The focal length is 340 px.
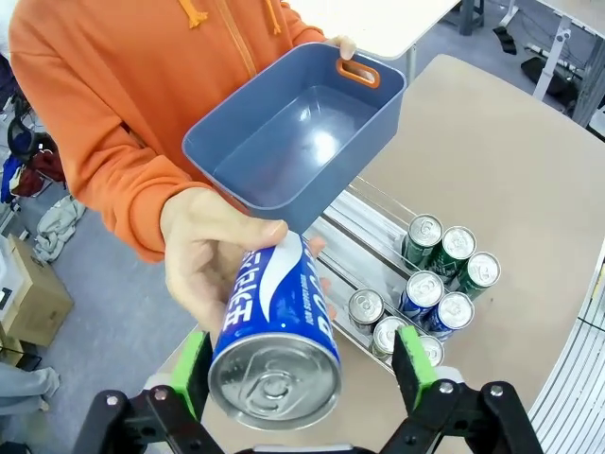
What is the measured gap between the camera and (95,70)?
13.59 inches

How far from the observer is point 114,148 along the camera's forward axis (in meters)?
0.39

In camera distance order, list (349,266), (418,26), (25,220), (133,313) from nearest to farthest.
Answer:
(349,266), (418,26), (133,313), (25,220)

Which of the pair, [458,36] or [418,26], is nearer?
[418,26]

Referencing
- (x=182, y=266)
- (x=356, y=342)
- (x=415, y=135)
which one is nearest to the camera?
(x=182, y=266)

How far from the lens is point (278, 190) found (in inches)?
18.73

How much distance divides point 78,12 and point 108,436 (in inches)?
17.84

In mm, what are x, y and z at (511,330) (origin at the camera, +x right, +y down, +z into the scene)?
(375, 183, 515)

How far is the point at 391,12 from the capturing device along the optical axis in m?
0.95

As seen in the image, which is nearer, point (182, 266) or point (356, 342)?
point (182, 266)

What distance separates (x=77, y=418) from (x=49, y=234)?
1.22m

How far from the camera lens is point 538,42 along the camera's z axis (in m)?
2.03

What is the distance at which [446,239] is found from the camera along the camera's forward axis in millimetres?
464

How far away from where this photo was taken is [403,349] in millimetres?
126

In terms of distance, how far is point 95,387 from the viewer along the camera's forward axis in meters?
1.46

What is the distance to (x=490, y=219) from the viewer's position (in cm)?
60.8

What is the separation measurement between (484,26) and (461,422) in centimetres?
307.9

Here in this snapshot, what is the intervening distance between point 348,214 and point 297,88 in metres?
0.26

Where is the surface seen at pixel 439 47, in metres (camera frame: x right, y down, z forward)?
(0.984, -1.324, 2.103)

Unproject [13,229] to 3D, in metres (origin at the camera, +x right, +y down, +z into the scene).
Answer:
(-2.446, 0.001, 2.109)

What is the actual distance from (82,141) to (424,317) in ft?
1.83

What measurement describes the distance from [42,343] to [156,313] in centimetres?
86.6
